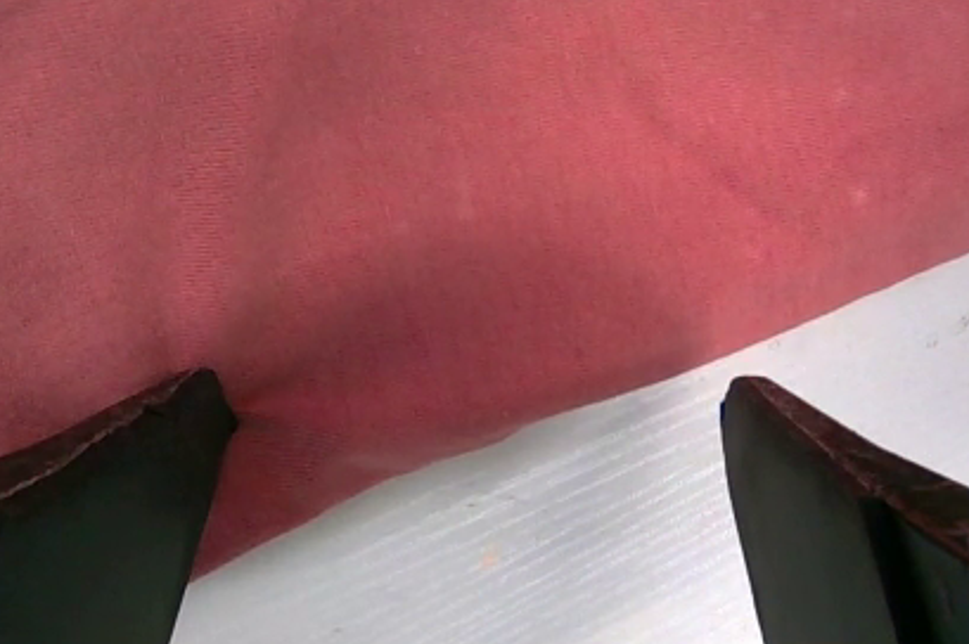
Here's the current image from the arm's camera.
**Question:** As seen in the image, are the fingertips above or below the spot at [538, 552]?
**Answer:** above

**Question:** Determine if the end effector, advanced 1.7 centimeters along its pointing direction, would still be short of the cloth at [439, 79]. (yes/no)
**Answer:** yes

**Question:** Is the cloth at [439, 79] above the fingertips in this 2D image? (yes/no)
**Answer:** yes

